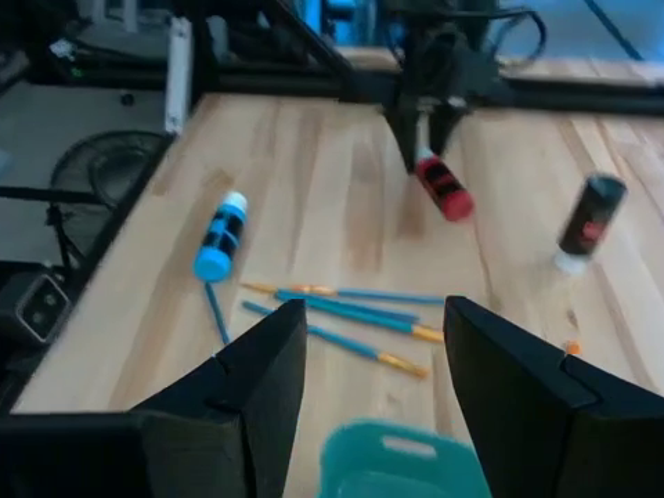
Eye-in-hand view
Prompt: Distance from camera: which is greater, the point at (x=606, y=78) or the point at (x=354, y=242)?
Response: the point at (x=606, y=78)

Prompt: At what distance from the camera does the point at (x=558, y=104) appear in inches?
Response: 25.2 inches

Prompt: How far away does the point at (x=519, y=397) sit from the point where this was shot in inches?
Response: 2.8 inches

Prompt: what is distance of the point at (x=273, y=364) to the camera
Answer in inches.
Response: 2.9 inches

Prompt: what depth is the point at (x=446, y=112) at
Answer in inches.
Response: 18.9 inches

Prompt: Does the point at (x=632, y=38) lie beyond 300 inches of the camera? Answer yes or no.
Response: no

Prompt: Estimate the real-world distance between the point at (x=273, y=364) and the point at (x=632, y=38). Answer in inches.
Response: 145.5 inches

